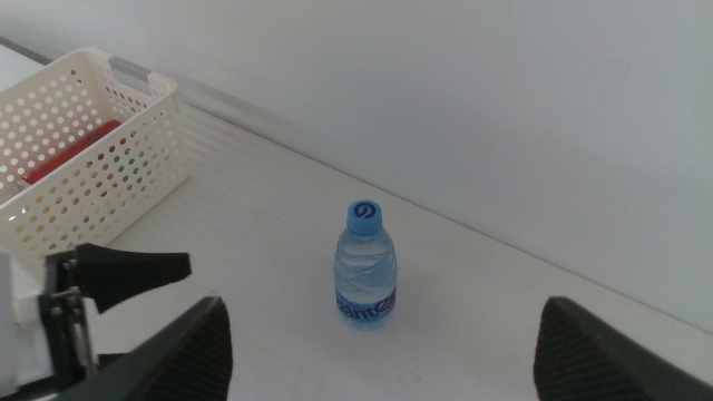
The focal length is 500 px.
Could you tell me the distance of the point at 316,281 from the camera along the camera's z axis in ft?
1.955

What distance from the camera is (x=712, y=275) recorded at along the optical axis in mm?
498

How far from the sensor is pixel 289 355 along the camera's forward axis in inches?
21.06

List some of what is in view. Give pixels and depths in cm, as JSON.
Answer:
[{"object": "bottle", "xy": [365, 267], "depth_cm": 46.4}, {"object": "perforated wall", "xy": [106, 184], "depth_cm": 58.1}]

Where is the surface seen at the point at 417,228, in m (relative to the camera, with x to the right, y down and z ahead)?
(0.078, 0.038, 0.651)

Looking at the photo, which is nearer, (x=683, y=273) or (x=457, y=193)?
(x=683, y=273)

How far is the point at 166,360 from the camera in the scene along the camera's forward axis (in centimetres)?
8.7

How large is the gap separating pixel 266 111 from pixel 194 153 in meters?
0.122

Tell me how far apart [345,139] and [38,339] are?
0.454 metres

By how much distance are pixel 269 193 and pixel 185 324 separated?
1.949 feet

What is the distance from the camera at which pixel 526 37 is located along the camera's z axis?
1.442 ft

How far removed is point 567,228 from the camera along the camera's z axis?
22.17 inches

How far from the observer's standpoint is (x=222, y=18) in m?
0.649

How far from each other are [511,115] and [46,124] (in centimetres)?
58.2

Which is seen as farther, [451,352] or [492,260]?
[492,260]

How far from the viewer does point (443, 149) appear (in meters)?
0.589

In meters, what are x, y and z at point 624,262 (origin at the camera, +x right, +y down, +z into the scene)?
(0.291, 0.068, 0.551)

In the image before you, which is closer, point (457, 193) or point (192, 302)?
point (192, 302)
